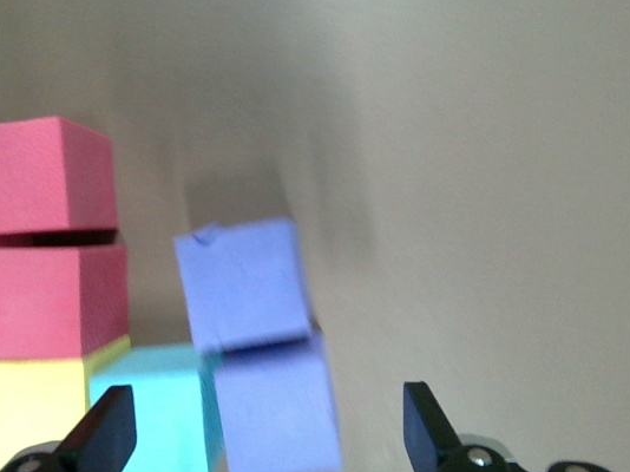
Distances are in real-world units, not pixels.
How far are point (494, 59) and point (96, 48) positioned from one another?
26.2 centimetres

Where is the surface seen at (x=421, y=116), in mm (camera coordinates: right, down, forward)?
(68, -77, 291)

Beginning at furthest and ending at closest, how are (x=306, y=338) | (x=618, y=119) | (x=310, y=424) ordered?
(x=618, y=119) > (x=306, y=338) > (x=310, y=424)

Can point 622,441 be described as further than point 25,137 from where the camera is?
Yes

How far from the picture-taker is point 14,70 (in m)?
0.299

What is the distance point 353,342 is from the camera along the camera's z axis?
0.969 feet

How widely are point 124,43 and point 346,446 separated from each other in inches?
11.93

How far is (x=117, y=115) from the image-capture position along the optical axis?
0.976 ft

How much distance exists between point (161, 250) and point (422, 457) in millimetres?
222

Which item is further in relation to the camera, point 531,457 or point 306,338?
point 531,457

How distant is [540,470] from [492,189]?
17.9cm

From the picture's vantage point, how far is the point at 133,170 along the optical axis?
29.8 cm

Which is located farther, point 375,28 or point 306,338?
point 375,28

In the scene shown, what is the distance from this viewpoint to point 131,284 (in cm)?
29.9

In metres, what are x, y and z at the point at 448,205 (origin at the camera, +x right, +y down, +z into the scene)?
(0.085, -0.019, 0.292)

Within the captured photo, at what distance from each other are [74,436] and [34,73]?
277 millimetres

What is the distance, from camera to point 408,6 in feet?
0.951

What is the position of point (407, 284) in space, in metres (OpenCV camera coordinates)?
(0.059, 0.031, 0.293)

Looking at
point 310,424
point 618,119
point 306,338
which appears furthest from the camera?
point 618,119

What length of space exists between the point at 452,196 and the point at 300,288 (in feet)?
0.396

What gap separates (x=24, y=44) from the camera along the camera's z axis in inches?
11.76

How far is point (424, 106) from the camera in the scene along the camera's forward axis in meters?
0.291

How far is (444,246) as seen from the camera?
0.959 feet
